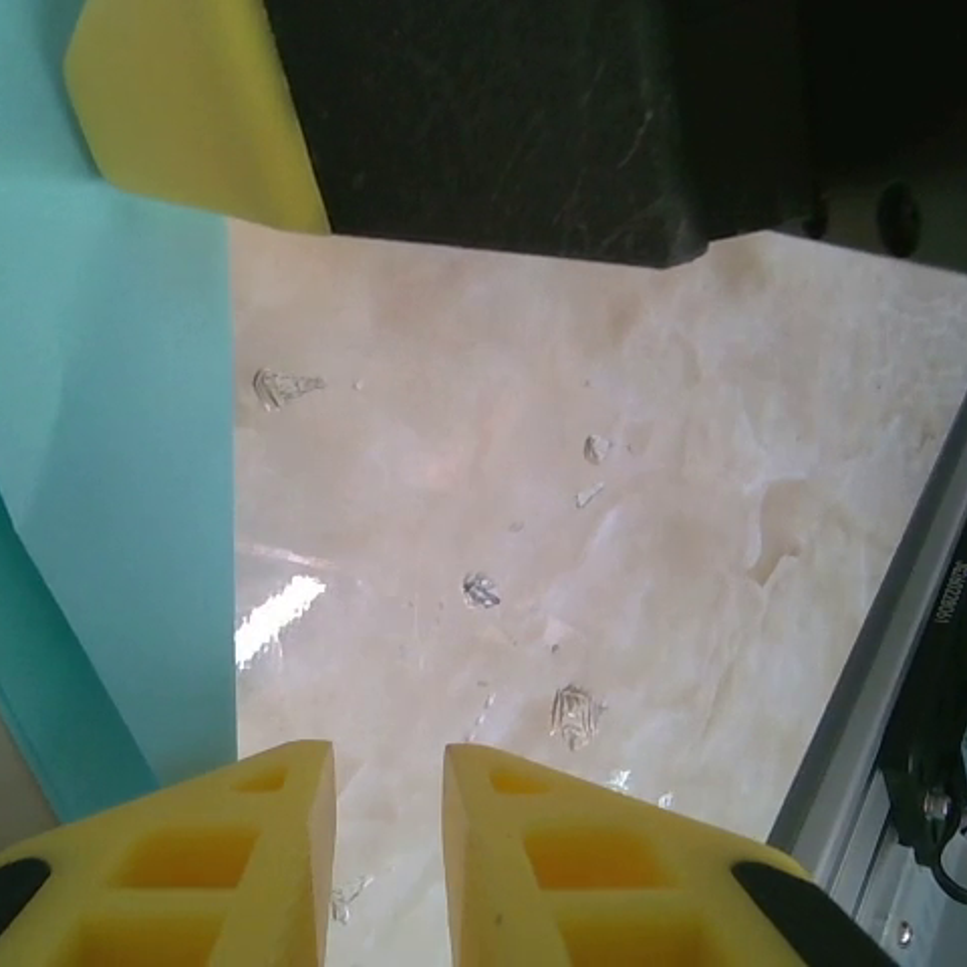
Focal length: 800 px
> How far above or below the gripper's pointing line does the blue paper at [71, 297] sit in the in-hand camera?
5.1 cm up in the wrist view.
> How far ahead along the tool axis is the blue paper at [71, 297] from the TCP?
2.8 cm ahead.
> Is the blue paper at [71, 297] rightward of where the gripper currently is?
No
